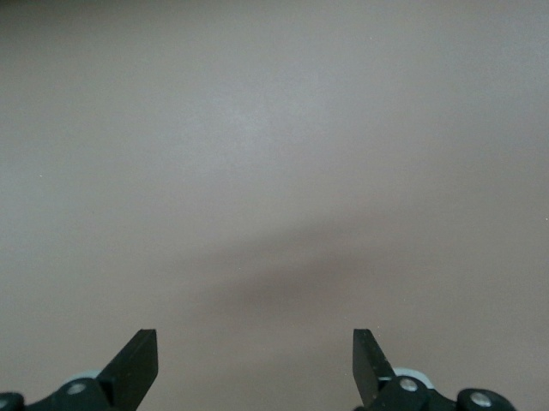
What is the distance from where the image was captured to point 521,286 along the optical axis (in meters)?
0.578

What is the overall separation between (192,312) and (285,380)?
0.672ft

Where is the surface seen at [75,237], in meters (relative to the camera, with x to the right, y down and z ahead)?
(-0.335, 0.047, 0.547)

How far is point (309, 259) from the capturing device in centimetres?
56.2

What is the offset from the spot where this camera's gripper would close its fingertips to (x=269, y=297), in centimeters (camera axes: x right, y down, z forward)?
(-0.2, 8.9, 40.4)

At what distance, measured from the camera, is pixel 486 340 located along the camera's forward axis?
1.931 ft

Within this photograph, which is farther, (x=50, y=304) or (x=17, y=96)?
(x=50, y=304)

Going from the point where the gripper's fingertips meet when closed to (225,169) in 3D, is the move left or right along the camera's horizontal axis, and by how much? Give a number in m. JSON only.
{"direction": "left", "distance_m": 0.074}

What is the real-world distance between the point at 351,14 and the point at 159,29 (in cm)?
29.9

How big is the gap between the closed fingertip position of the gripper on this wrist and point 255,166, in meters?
0.400

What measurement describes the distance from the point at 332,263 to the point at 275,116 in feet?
0.858

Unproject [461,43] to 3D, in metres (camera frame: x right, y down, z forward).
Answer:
(0.295, -0.265, 0.526)

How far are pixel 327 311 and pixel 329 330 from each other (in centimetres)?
3.7

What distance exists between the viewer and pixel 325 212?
553 mm

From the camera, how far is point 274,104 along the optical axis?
530 millimetres

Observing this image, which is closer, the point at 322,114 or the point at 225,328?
the point at 322,114

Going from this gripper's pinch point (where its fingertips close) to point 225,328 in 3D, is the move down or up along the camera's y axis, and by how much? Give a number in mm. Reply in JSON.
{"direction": "down", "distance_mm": 144}

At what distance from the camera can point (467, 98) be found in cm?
53.6

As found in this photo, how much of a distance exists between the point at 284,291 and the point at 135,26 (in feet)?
1.599

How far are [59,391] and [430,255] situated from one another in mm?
570

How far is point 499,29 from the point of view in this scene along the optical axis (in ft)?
1.721

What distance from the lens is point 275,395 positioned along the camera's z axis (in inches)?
23.27

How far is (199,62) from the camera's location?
51.9cm

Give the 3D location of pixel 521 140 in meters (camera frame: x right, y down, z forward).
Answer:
(0.405, -0.114, 0.547)

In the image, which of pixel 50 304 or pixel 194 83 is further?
pixel 50 304
